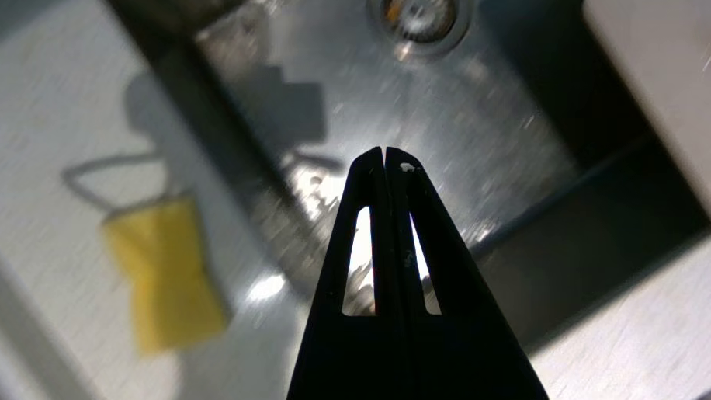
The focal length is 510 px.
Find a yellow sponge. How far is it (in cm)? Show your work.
Position in the image: (152, 234)
Endpoints: (145, 206), (185, 346)
Apparent span = sqrt((185 - 145)^2 + (346 - 206)^2) = 146 px
True span ≈ 10.0 cm
Depth = focal length * true span / apparent span = 510 * 10.0 / 146 = 34.9 cm
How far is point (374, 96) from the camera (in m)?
0.58
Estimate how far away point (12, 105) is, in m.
0.37
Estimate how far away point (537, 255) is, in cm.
49.2
